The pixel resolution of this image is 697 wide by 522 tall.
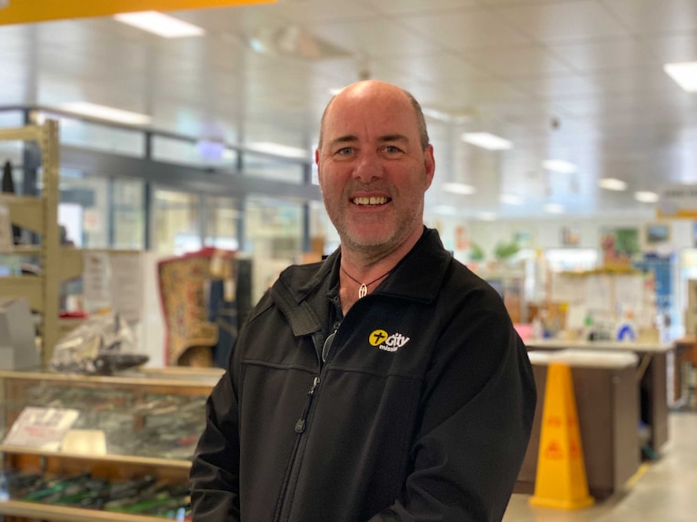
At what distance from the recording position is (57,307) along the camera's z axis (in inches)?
168

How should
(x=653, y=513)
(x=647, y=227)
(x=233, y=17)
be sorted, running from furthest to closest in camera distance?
(x=647, y=227) → (x=233, y=17) → (x=653, y=513)

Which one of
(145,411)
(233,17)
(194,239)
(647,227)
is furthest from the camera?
(647,227)

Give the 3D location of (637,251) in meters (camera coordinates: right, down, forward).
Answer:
(8.32, -0.29, 25.81)

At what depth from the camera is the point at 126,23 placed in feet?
20.3

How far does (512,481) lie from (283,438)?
0.41 metres

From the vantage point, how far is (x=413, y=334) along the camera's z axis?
1.56 m

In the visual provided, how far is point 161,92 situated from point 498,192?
10550 millimetres

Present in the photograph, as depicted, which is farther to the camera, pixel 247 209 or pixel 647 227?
pixel 647 227

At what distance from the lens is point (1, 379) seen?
3.67m

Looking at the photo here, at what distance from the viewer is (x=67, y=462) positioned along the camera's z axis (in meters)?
3.71

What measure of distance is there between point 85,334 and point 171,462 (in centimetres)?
87

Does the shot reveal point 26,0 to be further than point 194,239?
No

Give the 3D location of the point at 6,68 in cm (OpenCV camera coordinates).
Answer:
(-294, -166, 762)

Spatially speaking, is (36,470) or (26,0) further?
(36,470)

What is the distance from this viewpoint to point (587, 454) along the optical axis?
16.2 feet

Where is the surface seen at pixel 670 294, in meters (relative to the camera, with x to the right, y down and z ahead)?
(8.43, 0.88, 23.49)

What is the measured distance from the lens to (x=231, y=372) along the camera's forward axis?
1833mm

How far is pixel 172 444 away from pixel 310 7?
3332 millimetres

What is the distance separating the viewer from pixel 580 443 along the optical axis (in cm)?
489

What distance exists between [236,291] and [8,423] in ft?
10.7

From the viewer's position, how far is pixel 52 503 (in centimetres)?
340

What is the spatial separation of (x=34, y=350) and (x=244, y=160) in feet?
30.6
